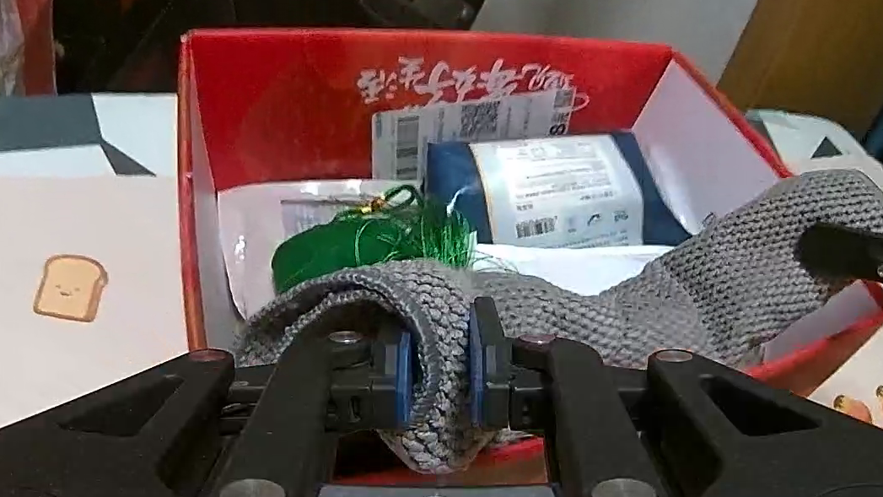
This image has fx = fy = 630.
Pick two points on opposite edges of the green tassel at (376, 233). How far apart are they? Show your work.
Physical span ≈ 9.4 cm
Endpoints: (278, 247), (468, 221)
Apparent span = sqrt((468 - 278)^2 + (247 - 221)^2) = 192 px
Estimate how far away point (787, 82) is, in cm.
72.3
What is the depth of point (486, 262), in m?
0.306
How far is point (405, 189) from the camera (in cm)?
36.0
